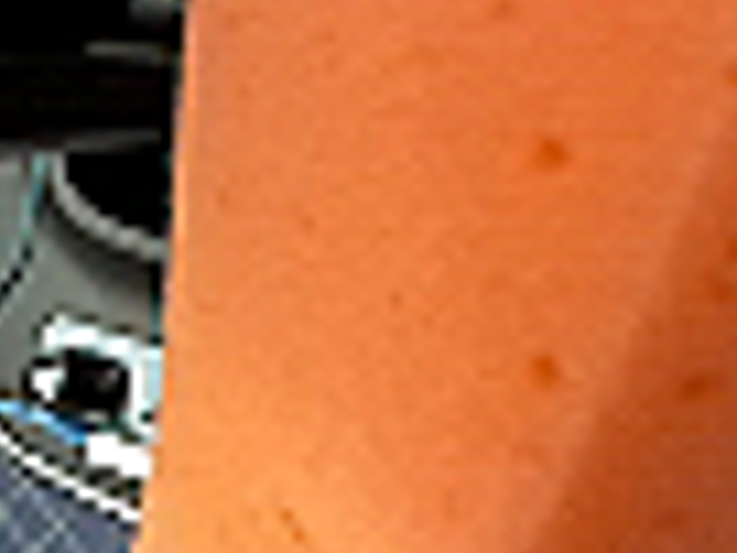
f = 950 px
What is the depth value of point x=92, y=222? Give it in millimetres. 433 millimetres
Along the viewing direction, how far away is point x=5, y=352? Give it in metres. 0.499 metres
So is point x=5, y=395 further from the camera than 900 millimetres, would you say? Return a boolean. False
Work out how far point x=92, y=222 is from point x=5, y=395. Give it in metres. 0.131 metres
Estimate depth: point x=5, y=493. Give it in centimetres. 95.5 centimetres
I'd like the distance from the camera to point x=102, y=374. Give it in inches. 18.7 inches
